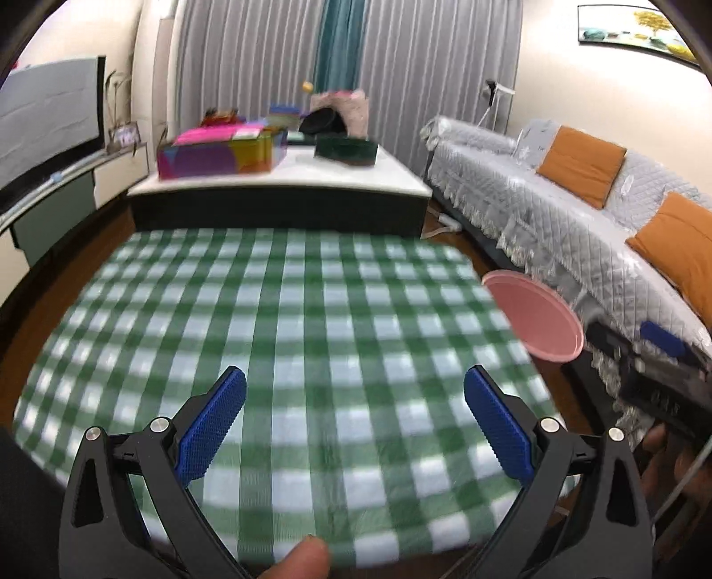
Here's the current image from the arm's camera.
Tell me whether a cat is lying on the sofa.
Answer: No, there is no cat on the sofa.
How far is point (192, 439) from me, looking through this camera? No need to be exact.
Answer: 63 millimetres
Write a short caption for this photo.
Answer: Gripper over a checked cloth in a living room
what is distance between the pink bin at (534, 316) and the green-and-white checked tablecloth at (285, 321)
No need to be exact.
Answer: 550 millimetres
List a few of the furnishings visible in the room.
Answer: Sofa, cushions, curtains, table, TV, framed picture
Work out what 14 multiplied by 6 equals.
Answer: 14 multiplied by 6 equals 84.
